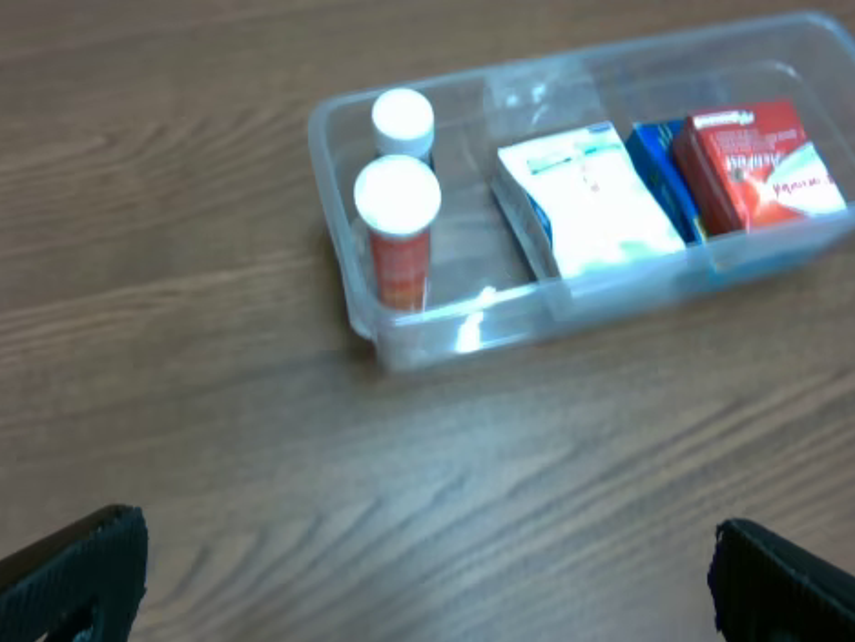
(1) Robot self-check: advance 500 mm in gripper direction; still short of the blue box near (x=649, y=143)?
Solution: no
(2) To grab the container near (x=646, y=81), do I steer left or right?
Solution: I'd say right.
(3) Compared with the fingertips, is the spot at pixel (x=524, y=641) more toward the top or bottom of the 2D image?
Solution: The spot at pixel (x=524, y=641) is closer to the bottom edge than the fingertips.
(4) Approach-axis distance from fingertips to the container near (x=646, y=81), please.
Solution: Around 312 mm to go.
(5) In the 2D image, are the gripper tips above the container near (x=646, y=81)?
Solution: No.
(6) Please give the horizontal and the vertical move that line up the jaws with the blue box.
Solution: 144 mm right and 12 mm up.
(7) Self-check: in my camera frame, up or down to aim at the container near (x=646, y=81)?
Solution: Move the hand up.
